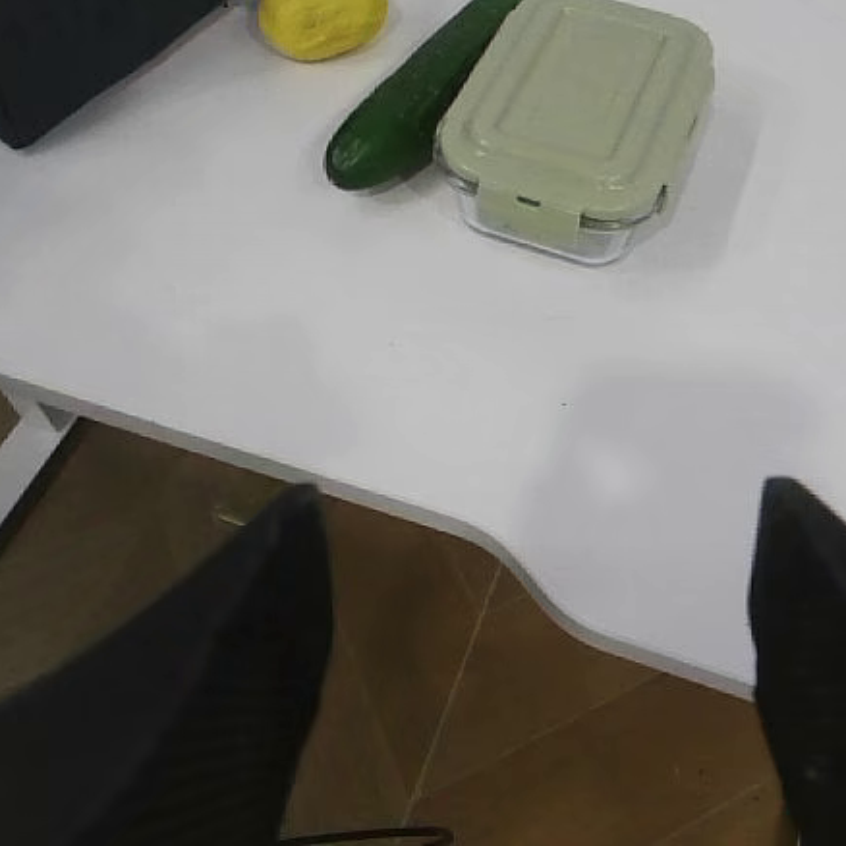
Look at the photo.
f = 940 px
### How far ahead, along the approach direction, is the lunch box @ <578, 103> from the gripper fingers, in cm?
About 33 cm along the axis.

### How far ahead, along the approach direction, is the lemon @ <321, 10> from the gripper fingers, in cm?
About 42 cm along the axis.

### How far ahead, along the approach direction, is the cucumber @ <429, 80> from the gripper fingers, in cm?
About 37 cm along the axis.

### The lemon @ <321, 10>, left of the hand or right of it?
Left, I think.

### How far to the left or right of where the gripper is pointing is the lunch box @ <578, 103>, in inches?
It's 1 in right.

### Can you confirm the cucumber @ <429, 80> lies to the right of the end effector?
No.

